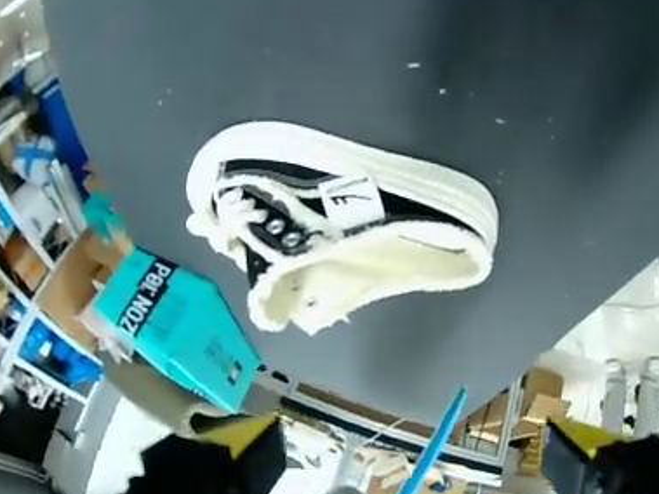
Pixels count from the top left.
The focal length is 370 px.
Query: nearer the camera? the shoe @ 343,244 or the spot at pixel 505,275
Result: shoe @ 343,244
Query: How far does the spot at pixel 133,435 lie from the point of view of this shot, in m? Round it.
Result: 3.11
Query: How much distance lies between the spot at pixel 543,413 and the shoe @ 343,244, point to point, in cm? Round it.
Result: 193
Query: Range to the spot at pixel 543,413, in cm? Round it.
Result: 153
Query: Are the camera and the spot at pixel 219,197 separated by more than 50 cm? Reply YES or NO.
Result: NO.
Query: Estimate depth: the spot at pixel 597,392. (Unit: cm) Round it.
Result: 167
